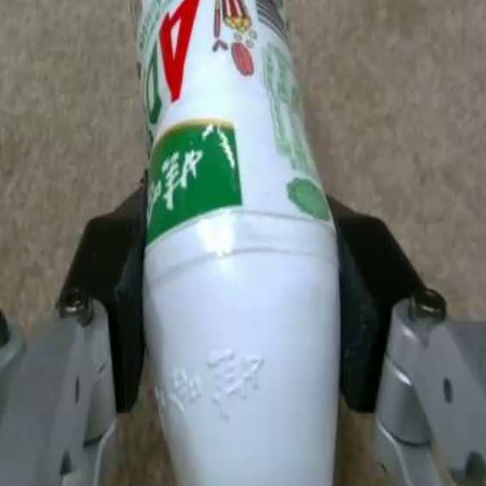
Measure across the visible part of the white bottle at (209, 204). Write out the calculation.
True size: about 4.4 cm
Edge pixels: (147, 207), (324, 201)
Size in the image = sqrt((324 - 147)^2 + (207 - 201)^2) = 177 px
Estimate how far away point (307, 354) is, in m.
0.089
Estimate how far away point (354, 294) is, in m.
0.093
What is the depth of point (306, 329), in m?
0.090
